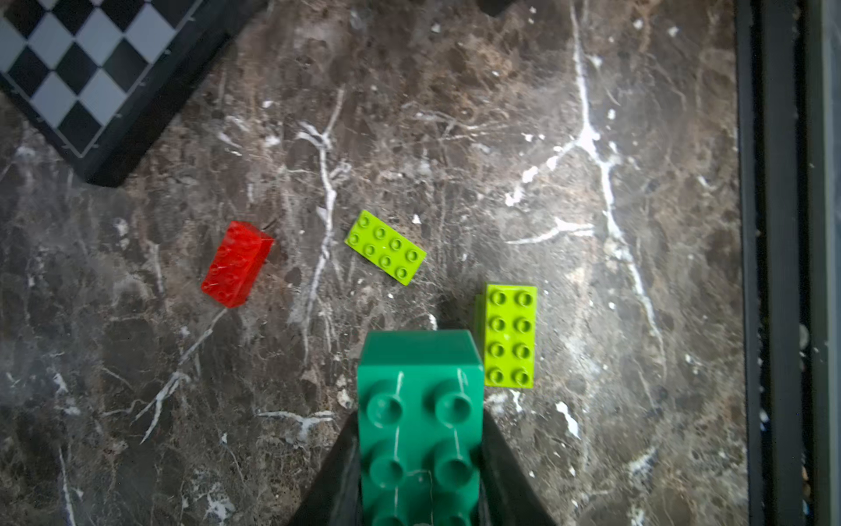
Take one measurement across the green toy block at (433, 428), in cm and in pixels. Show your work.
Physical size ≈ 3.1 cm
Endpoints: (358, 428), (481, 428)
Apparent size = 481 - 358 = 123 px
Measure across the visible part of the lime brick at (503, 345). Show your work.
Physical size ≈ 6.3 cm
Endpoints: (502, 386), (506, 285)
Apparent size = √((506 - 502)² + (386 - 285)²) = 101 px
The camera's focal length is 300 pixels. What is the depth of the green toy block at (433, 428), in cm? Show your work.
Distance from the camera = focal length · physical size / apparent size = 300 · 3.1 / 123 = 7.6 cm
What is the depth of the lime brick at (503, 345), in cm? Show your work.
Distance from the camera = focal length · physical size / apparent size = 300 · 6.3 / 101 = 18.7 cm
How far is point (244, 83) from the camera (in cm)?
26.4
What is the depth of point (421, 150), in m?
0.253
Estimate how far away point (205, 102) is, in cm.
26.7
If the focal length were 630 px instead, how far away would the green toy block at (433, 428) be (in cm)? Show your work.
Distance from the camera = focal length · physical size / apparent size = 630 · 3.1 / 123 = 15.9 cm
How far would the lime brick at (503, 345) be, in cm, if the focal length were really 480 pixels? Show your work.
Distance from the camera = focal length · physical size / apparent size = 480 · 6.3 / 101 = 29.9 cm
